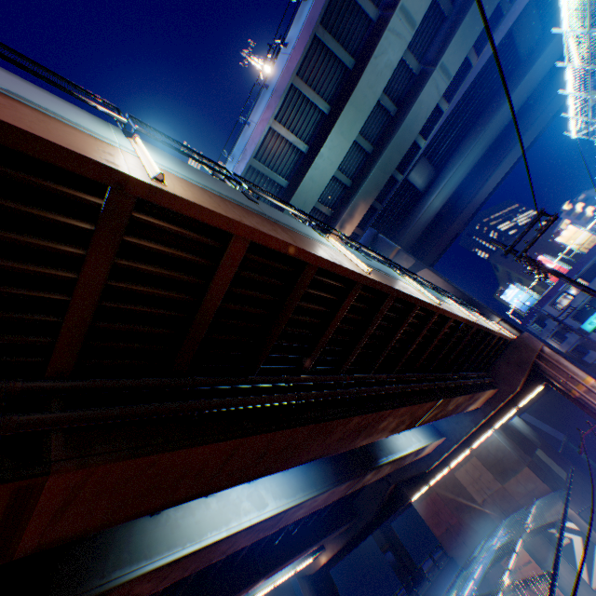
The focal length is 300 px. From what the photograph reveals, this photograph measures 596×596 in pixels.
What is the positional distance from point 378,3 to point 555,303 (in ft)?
157

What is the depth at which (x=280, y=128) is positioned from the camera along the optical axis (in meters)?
19.3

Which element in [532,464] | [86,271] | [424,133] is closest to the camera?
[86,271]

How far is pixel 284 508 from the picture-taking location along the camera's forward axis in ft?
36.1

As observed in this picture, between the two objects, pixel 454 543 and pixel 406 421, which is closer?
pixel 406 421

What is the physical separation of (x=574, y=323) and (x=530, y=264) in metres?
47.1

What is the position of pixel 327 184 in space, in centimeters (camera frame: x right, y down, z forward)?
(236, -911, 2400)

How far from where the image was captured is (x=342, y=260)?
7.15m

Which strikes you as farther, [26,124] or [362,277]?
[362,277]

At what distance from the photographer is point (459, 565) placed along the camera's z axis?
29.1 m

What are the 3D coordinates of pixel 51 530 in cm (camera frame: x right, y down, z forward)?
(-364, 343, 440)

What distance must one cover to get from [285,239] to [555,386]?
2427cm

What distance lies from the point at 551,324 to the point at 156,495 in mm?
57077

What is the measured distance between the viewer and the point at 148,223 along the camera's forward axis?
4.16m

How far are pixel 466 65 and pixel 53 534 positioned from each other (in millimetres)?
34375

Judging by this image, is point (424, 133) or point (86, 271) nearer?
point (86, 271)

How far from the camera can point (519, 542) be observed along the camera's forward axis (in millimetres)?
19641

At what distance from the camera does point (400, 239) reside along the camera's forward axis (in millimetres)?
33312

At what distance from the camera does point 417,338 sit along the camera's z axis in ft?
37.1

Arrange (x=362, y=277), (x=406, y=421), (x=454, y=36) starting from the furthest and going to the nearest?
(x=454, y=36)
(x=406, y=421)
(x=362, y=277)

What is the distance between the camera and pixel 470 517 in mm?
29469

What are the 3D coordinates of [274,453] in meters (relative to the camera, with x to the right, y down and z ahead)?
(-0.56, 3.67, 7.06)

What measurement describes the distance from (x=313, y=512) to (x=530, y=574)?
539 inches
